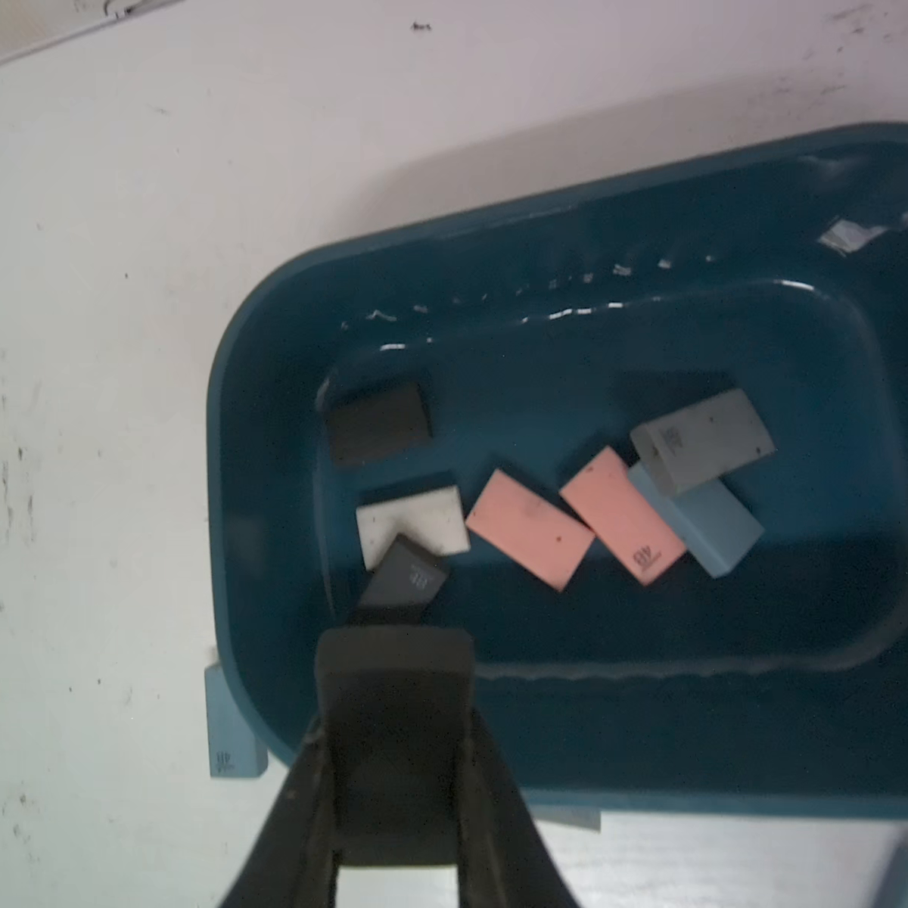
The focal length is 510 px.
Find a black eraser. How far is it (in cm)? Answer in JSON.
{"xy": [380, 424], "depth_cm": 21.8}
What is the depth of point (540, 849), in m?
0.06
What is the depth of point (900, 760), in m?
0.13
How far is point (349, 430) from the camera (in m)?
0.22
